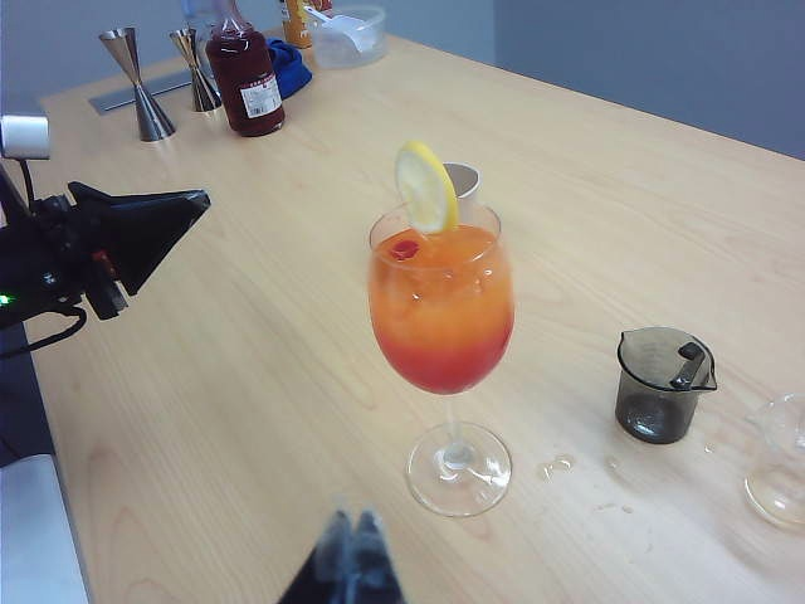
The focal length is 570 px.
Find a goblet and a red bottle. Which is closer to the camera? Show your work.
Goblet: pixel (440, 316), depth: about 26.7 cm
Red bottle: pixel (245, 76), depth: about 83.2 cm
Compare the depths: 26.7 < 83.2
Closer: goblet
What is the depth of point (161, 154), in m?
0.886
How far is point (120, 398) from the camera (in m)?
0.497
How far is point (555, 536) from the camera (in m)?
0.359
